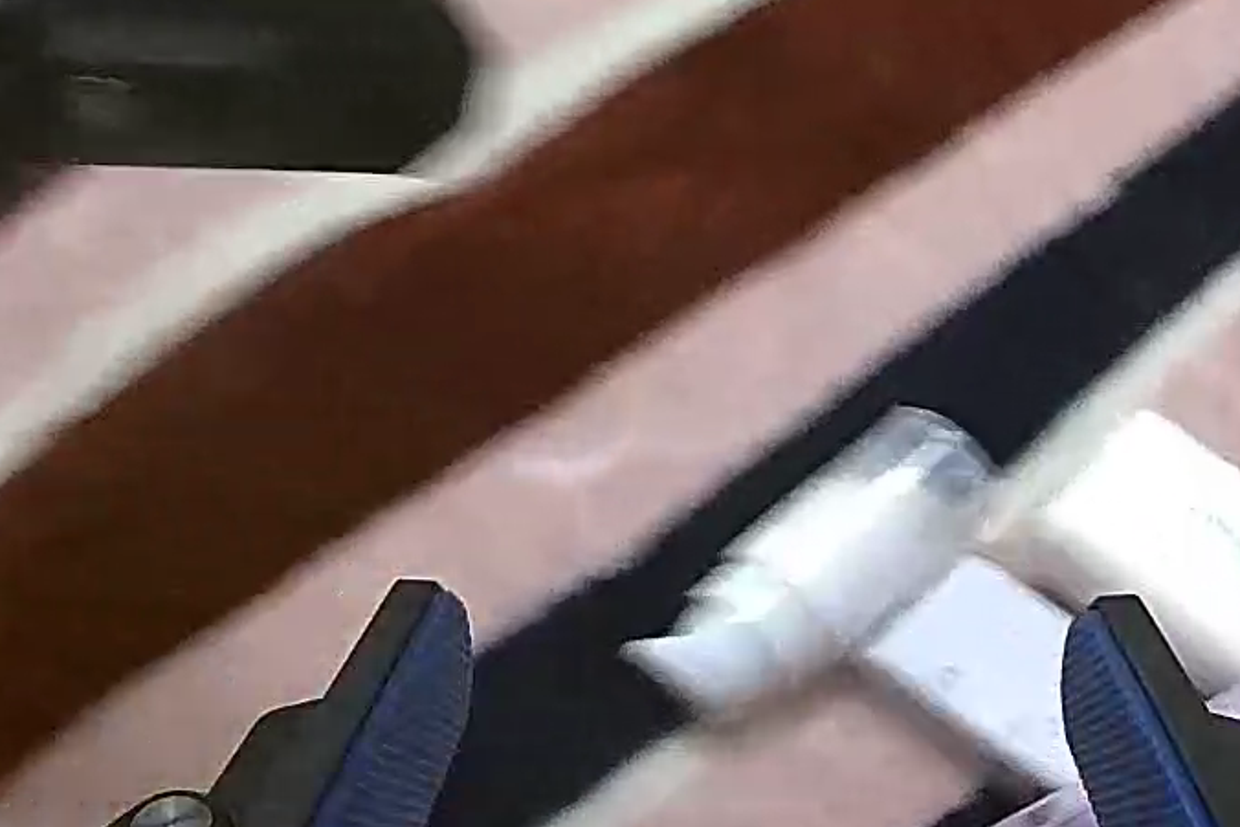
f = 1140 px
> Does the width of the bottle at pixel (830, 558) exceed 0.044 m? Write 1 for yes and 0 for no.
0
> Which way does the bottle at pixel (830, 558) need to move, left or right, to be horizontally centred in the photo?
left
